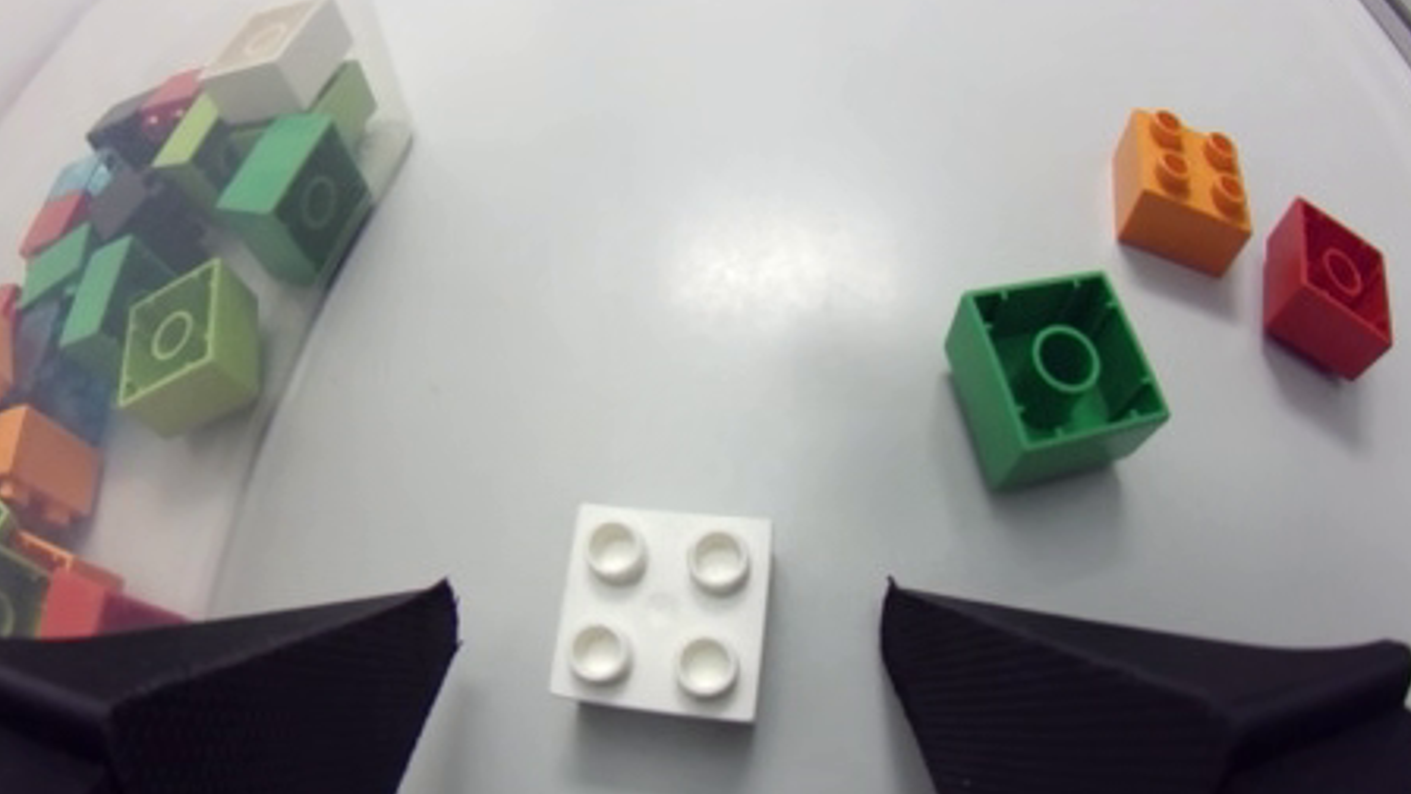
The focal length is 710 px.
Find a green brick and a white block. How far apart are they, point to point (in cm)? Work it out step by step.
Green brick: at (196, 335), depth ≈ 12.3 cm
White block: at (672, 568), depth ≈ 10.7 cm
Offset in the image plane ≈ 10.5 cm
Depth offset = 12.3 − 10.7 = 1.6 cm
Total distance = √(offset in the image plane² + depth offset²) = √(10.5² + 1.6²) = 10.6 cm
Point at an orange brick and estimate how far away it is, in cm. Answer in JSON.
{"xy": [1182, 203], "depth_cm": 12.5}
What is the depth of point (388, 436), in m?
0.147
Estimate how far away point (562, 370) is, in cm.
14.8
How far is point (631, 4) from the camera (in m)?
0.204
